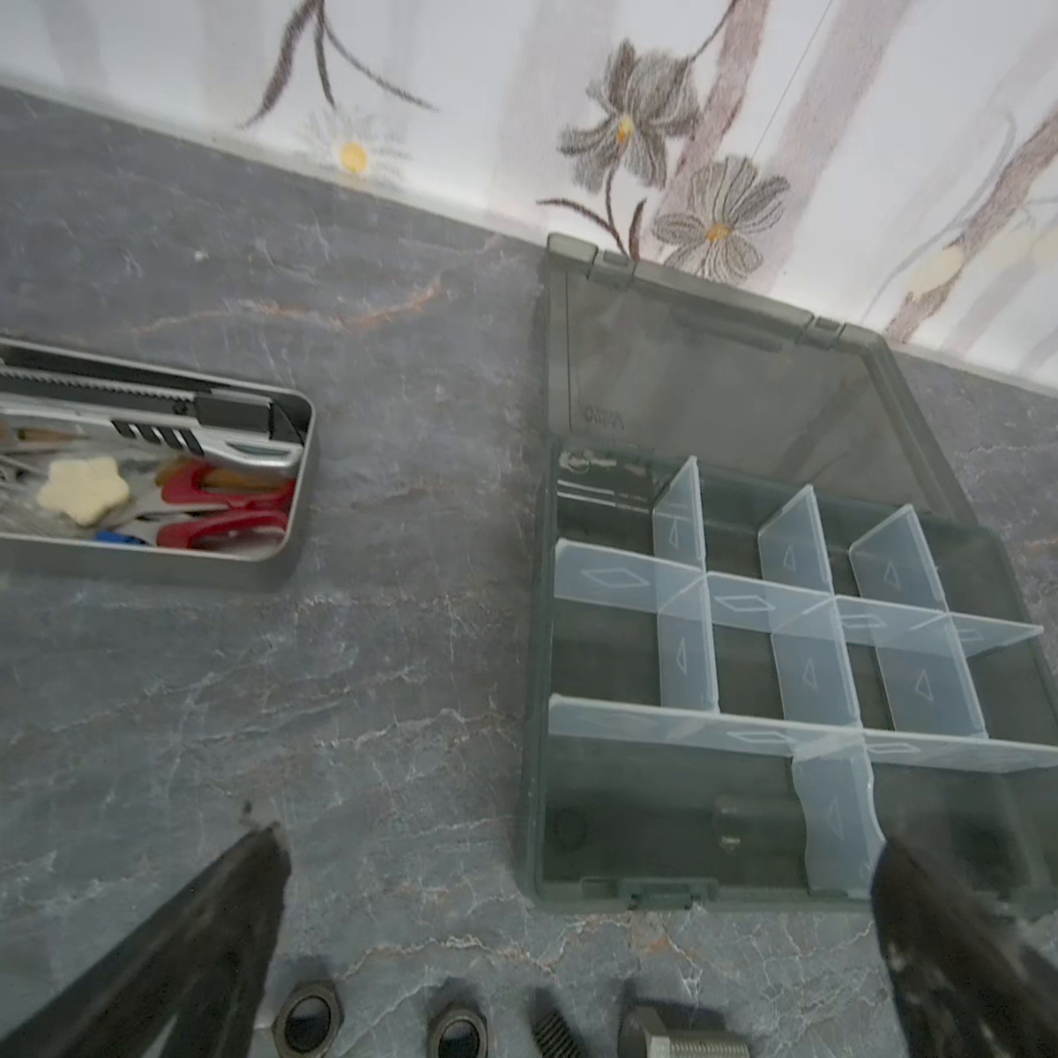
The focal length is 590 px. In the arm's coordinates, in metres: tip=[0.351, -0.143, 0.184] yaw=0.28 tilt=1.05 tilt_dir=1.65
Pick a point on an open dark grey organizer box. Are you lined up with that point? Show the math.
Open dark grey organizer box: pixel (541, 694)
Where the gripper would land if lowered vertically: (426, 885)
Error right in the image ≈ 0.031 m
Error up in the image ≈ 0.061 m
Image right, in the arm's axes = (cos(yaw), sin(yaw)) = (cos(0.28), sin(0.28)) = (0.961, 0.276)
Image up, in the arm's axes = (-sin(yaw), cos(yaw)) = (-0.276, 0.961)
Move = error right * image right + error up * image up = 0.031 * (0.961, 0.276) + 0.061 * (-0.276, 0.961) = (0.013, 0.067) m
Goal = tip + move = (0.351, -0.143) + (0.013, 0.067) = (0.364, -0.076) m
Distance to move = sqrt(0.013^2 + 0.067^2) = 0.068 m
Lined up (within 0.02 m)? 0.068 >= 0.02, so no
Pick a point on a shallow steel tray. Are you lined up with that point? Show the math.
Shallow steel tray: pixel (13, 558)
Where the gripper would land if lowered vertically: (426, 885)
Error right in the image ≈ -0.177 m
Error up in the image ≈ 0.105 m
Image right, in the arm's axes = (cos(yaw), sin(yaw)) = (cos(0.28), sin(0.28)) = (0.961, 0.276)
Image up, in the arm's axes = (-sin(yaw), cos(yaw)) = (-0.276, 0.961)
Move = error right * image right + error up * image up = -0.177 * (0.961, 0.276) + 0.105 * (-0.276, 0.961) = (-0.199, 0.052) m
Goal = tip + move = (0.351, -0.143) + (-0.199, 0.052) = (0.152, -0.091) m
Distance to move = sqrt((-0.199)^2 + 0.052^2) = 0.206 m
Lined up (within 0.02 m)? 0.206 >= 0.02, so no
